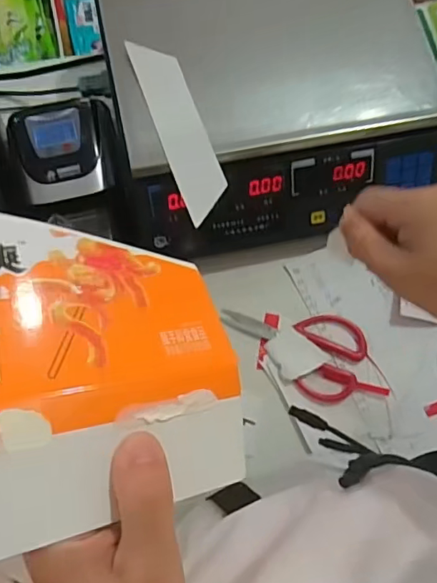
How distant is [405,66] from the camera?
54.6 cm

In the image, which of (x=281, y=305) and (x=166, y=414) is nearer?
(x=166, y=414)

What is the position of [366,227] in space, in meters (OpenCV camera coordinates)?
(0.088, -0.038, 0.306)

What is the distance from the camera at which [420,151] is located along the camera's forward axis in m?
0.55

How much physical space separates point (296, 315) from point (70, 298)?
381mm

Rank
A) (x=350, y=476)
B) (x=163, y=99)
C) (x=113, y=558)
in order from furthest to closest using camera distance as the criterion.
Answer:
(x=163, y=99), (x=350, y=476), (x=113, y=558)

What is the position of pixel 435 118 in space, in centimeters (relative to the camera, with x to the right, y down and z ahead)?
(22.6, -18.0, 53.4)

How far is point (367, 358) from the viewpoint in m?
0.58

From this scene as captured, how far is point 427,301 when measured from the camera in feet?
0.95

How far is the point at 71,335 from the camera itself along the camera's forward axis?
23.1 centimetres

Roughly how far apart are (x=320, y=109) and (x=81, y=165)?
10.62 inches

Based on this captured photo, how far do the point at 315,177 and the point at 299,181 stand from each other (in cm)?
1.8

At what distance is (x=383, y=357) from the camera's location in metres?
0.58

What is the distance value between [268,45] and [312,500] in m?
0.48

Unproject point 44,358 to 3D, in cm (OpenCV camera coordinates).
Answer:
(-7.4, 2.8, 21.9)

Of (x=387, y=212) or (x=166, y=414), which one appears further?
(x=387, y=212)

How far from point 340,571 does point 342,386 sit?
302 mm

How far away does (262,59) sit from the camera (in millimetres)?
582

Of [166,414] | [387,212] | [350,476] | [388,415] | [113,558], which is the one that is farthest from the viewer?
[388,415]

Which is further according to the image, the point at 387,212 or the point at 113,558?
the point at 387,212

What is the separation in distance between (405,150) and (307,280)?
176mm

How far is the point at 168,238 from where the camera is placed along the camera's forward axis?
0.56 metres

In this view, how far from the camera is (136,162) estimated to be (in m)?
0.50
